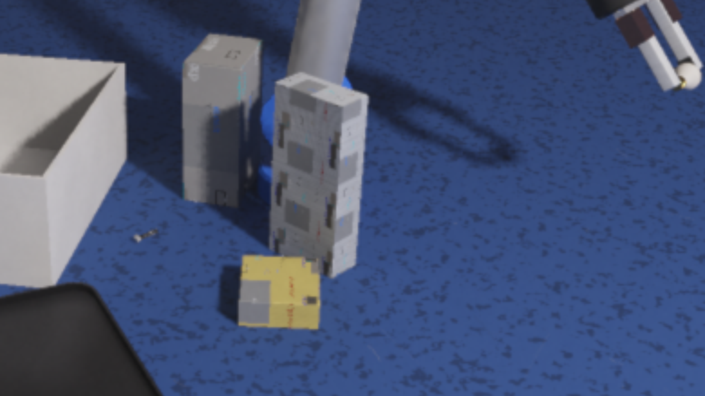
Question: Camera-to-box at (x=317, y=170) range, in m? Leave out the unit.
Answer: 1.12

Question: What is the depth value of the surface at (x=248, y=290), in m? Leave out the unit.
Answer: 1.08

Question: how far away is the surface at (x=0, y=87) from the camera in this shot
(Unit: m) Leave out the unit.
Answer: 1.33

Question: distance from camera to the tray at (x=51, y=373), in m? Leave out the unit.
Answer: 0.98

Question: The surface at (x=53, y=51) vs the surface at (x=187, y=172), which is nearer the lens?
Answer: surface at (x=187, y=172)

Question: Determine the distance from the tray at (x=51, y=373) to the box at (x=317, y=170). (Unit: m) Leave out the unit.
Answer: 0.32

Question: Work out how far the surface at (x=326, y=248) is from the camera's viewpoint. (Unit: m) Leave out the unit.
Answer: 1.15

